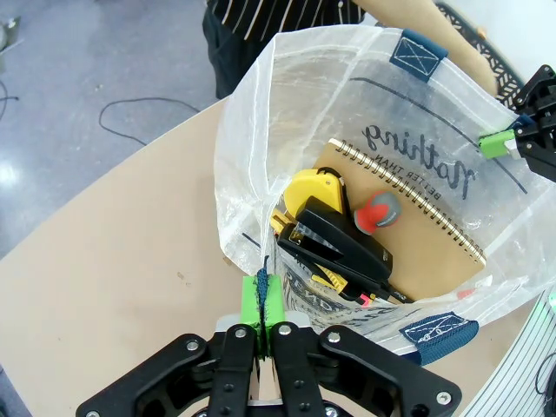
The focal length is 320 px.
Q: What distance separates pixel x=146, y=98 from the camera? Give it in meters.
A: Approximately 1.453 meters
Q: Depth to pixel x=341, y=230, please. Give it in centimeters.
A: Approximately 29.9 centimeters
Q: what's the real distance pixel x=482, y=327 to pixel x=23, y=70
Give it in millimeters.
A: Approximately 2500 millimeters
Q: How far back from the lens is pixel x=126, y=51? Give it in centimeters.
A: Approximately 153.2 centimeters
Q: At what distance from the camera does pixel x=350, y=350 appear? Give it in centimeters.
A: Approximately 9.2 centimeters
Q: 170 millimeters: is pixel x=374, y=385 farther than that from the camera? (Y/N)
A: N
